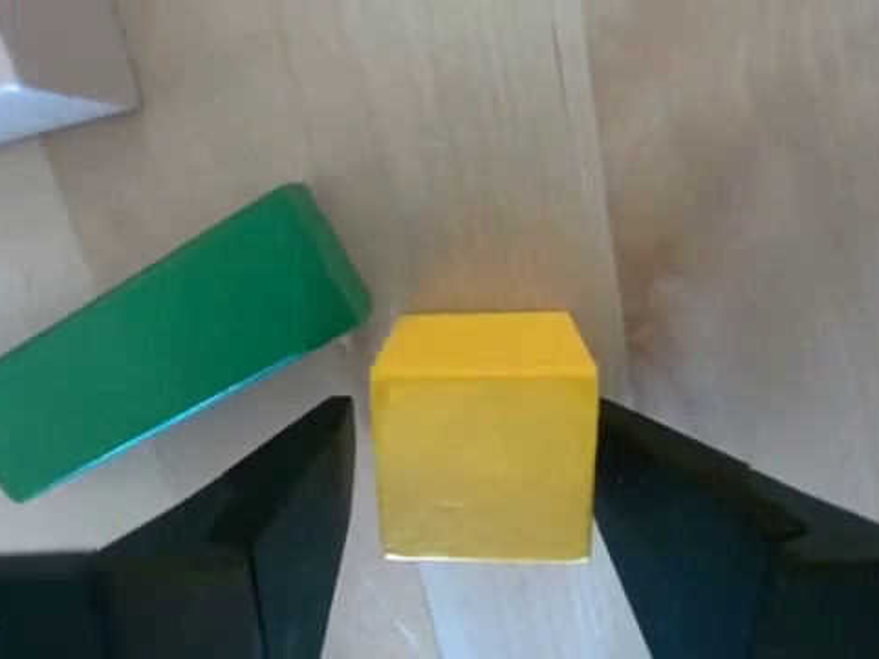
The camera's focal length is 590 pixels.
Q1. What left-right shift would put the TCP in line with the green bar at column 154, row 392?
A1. left by 54 mm

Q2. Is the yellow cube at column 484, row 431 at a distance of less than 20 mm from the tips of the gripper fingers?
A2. no

